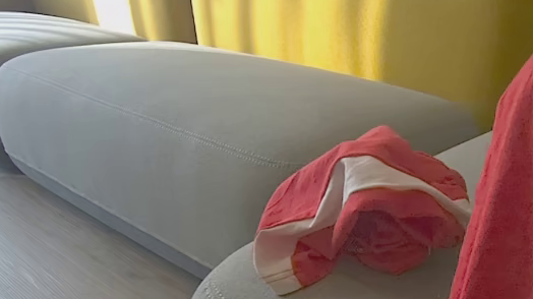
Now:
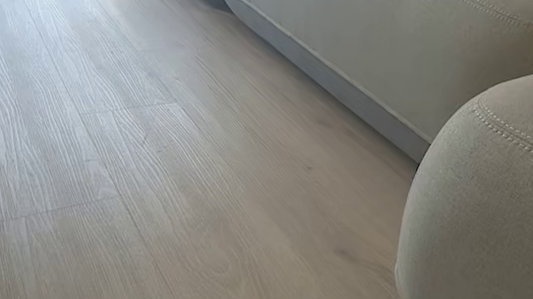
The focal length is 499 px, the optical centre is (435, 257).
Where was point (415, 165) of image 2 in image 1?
out of view
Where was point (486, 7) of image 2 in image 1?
[249, 156]
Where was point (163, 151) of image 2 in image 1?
out of view
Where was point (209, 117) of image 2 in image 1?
out of view
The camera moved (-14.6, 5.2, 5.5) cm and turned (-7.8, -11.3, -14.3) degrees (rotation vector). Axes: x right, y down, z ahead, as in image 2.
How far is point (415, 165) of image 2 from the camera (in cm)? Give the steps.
Same point in image 1: out of view, so can't triangulate
Depth ≈ 98.1 cm
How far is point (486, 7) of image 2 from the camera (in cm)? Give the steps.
Same point in image 1: (249, 156)
Lens distortion: small
With the camera's turn undone = (249, 156) rotated by (7.8, 11.3, 14.3) degrees = (387, 59)
Parallax in x = 387 - 486 = -99 px
Pixels from centre = 387 - 435 = -48 px
Depth = (focal length × move right - pixels from centre × move ahead) / parallax = (499 × (-14.6) - (-48) × 5.5) / (-99) = (-7285.4 - (-264)) / (-99) = -7021.4 / (-99) = 70.9 cm
